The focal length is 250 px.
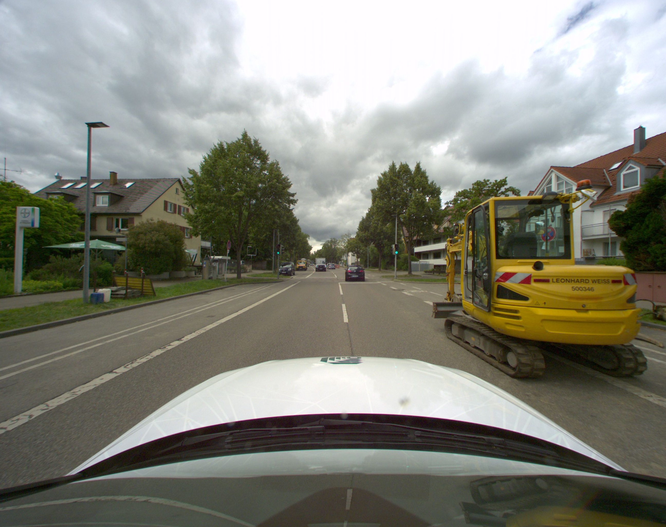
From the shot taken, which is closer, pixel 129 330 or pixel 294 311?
pixel 129 330

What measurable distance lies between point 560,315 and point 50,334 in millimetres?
9494

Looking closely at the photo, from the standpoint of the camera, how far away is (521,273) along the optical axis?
325cm

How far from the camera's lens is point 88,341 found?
16.5 ft

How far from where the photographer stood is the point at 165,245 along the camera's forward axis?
17271 mm

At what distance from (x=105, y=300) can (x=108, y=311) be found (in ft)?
4.34

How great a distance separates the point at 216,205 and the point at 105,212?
17.7 metres

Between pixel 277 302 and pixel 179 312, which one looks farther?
pixel 277 302

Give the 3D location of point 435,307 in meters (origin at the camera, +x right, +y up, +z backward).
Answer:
(2.27, -1.04, -5.78)

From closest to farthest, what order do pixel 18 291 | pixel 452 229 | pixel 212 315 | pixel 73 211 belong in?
pixel 452 229 → pixel 212 315 → pixel 18 291 → pixel 73 211

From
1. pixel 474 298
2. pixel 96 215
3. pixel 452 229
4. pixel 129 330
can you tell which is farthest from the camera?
pixel 96 215

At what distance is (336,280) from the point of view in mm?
22926

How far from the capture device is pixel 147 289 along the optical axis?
10.3m

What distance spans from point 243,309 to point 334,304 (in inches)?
129

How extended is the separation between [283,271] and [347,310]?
2345cm

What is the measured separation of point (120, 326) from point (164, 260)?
1364cm

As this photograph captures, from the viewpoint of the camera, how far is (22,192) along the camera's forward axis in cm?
1957

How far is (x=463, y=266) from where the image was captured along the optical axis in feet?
15.7

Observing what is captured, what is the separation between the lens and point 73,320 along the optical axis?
6.65 m

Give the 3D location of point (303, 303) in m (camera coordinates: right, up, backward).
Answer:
(-1.34, -1.59, -9.74)

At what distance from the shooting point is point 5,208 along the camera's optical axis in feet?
60.7

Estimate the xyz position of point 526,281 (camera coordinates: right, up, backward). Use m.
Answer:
(2.58, -0.26, -3.40)

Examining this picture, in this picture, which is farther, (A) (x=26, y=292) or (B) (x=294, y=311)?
(A) (x=26, y=292)
